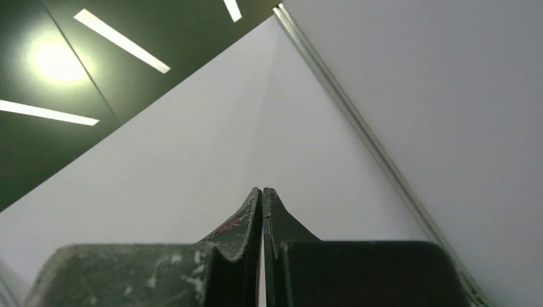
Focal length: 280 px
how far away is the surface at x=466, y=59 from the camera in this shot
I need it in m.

About 0.322 m

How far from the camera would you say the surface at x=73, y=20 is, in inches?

About 73.9 in

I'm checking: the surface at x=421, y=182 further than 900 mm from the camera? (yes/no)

No

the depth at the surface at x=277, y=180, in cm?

About 82.2 cm

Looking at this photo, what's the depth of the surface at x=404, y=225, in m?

About 0.774 m

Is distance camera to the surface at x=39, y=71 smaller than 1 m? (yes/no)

No

